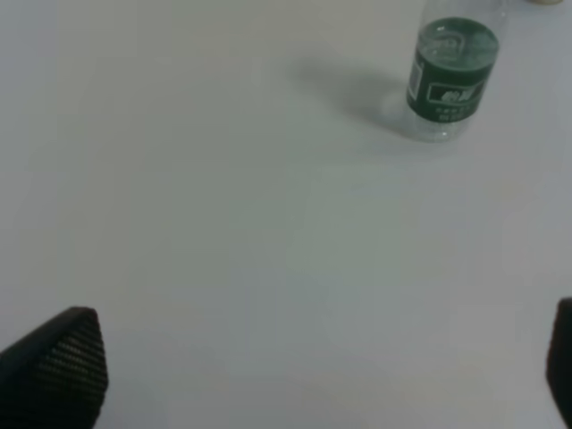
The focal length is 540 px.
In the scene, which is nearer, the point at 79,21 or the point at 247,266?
the point at 247,266

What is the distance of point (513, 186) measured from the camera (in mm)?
436

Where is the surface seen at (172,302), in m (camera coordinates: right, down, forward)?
(-0.083, 0.060, 0.383)

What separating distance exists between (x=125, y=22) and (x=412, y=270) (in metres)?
0.393

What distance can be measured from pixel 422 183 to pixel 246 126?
6.31 inches

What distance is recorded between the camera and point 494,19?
1.212ft

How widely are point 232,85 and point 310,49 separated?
9.1 cm

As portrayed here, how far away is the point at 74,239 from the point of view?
413mm

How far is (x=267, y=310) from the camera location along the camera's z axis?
37.9cm

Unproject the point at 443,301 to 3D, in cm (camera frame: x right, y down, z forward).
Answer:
(10.7, 5.8, 38.0)

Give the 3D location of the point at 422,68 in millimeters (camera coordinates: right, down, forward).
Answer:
(98, -111, 406)

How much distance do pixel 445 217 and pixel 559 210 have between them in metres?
0.087

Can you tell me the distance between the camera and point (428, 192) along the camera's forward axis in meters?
0.434

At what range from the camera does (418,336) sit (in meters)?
0.366

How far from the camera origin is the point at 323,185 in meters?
0.441

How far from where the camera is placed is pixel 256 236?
414 mm

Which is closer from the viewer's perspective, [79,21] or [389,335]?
[389,335]

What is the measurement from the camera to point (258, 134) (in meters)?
0.474

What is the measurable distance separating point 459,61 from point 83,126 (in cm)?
31.7

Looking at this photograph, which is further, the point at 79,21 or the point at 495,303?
the point at 79,21

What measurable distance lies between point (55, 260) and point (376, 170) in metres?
0.258
